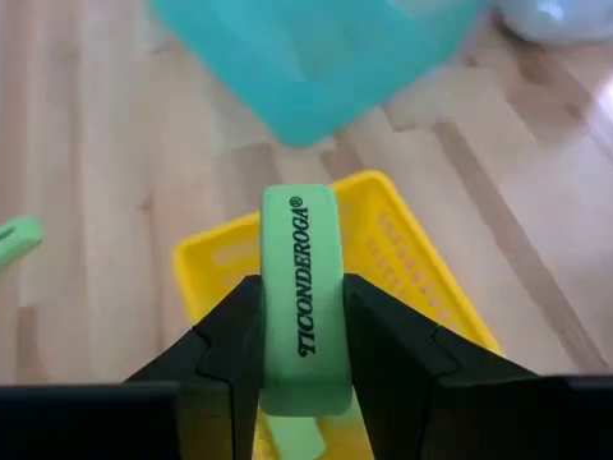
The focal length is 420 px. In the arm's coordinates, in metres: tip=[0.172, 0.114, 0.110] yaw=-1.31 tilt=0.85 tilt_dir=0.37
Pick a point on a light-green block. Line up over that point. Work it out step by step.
Light-green block: pixel (304, 297)
Spot straight below the gripper: (309, 297)
Error right in the image ~ -0.001 m
Error up in the image ~ -0.003 m
Image right, in the arm's axes = (cos(yaw), sin(yaw)) = (cos(-1.31), sin(-1.31)) = (0.258, -0.966)
Image up, in the arm's axes = (-sin(yaw), cos(yaw)) = (0.966, 0.258)
Move = error right * image right + error up * image up = -0.001 * (0.258, -0.966) + (-0.003) * (0.966, 0.258) = (-0.003, 0.000) m
Goal = tip + move = (0.172, 0.114) + (-0.003, 0.000) = (0.169, 0.114) m
Length of the move = sqrt((-0.003)**2 + 0.000**2) = 0.003 m
Already lined up (within 0.02 m)? 0.003 < 0.02, so yes
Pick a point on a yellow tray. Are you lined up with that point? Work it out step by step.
Yellow tray: pixel (425, 281)
Spot straight below the gripper: (309, 297)
Error right in the image ~ 0.053 m
Error up in the image ~ 0.035 m
Image right, in the arm's axes = (cos(yaw), sin(yaw)) = (cos(-1.31), sin(-1.31)) = (0.258, -0.966)
Image up, in the arm's axes = (-sin(yaw), cos(yaw)) = (0.966, 0.258)
Move = error right * image right + error up * image up = 0.053 * (0.258, -0.966) + 0.035 * (0.966, 0.258) = (0.047, -0.042) m
Goal = tip + move = (0.172, 0.114) + (0.047, -0.042) = (0.219, 0.072) m
Length of the move = sqrt(0.047**2 + (-0.042)**2) = 0.063 m
Lined up (within 0.02 m)? 0.063 >= 0.02, so no
